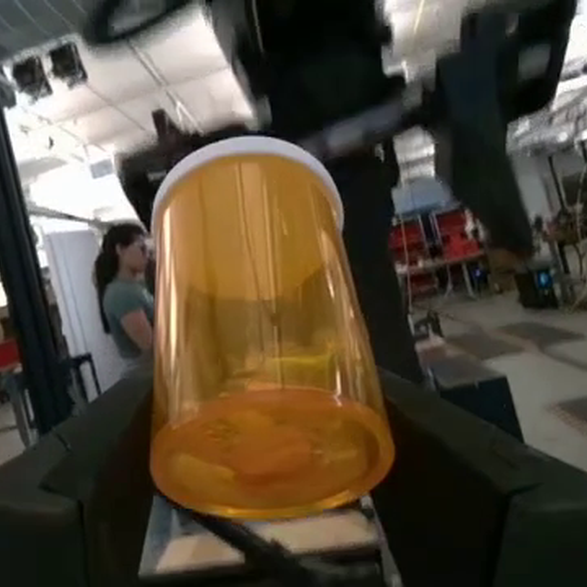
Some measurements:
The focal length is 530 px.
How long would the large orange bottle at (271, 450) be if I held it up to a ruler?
approximately 7.8 centimetres
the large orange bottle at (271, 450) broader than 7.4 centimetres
no
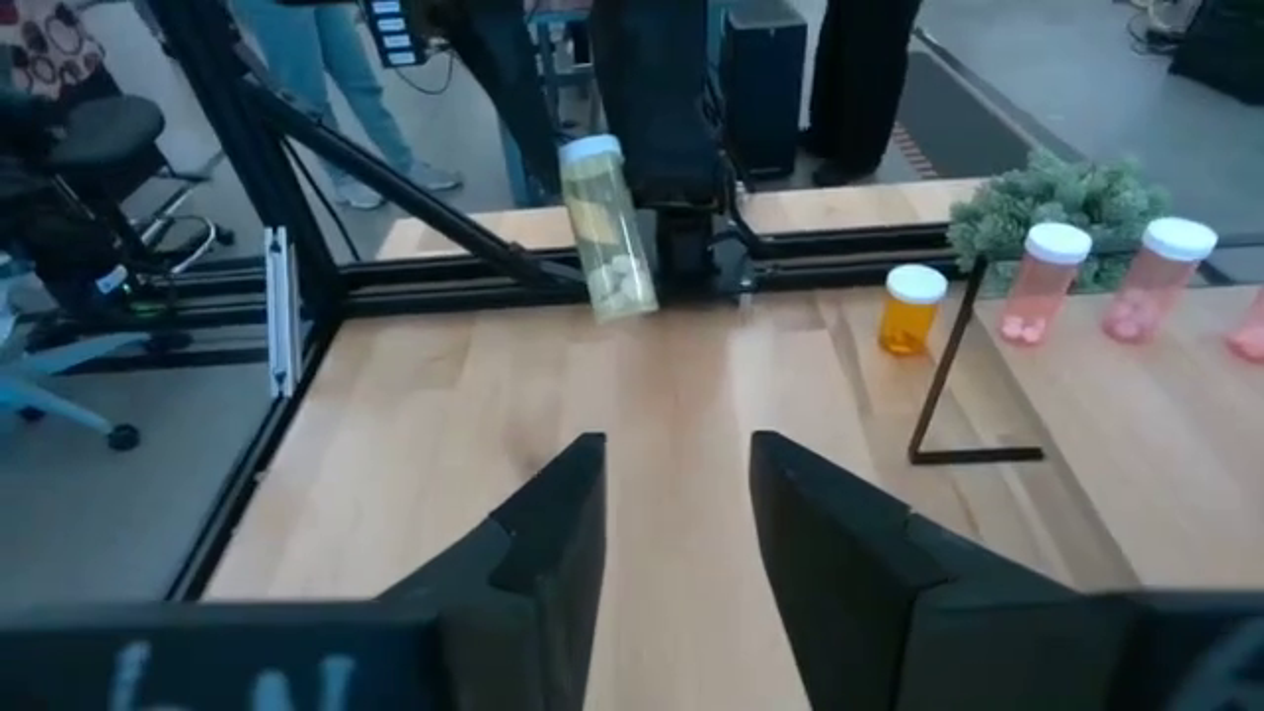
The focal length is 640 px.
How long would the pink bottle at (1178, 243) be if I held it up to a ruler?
approximately 6.4 centimetres
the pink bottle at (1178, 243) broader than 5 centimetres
no
